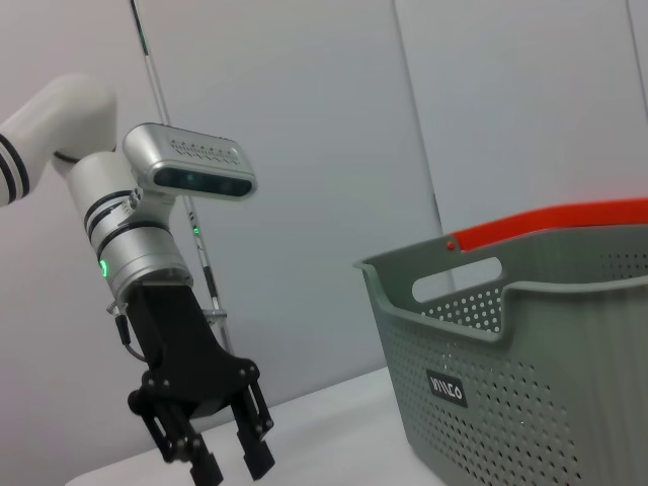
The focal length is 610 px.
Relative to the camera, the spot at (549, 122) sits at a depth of 70 cm.
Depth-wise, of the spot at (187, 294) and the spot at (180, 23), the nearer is the spot at (187, 294).
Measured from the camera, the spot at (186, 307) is 52 cm away.
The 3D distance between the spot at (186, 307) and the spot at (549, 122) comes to 45 cm.
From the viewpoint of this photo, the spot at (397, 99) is 94 cm away.
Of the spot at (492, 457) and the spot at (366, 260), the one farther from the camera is the spot at (366, 260).
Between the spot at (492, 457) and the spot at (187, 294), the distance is 28 cm.
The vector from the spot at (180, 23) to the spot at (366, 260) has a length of 46 cm.
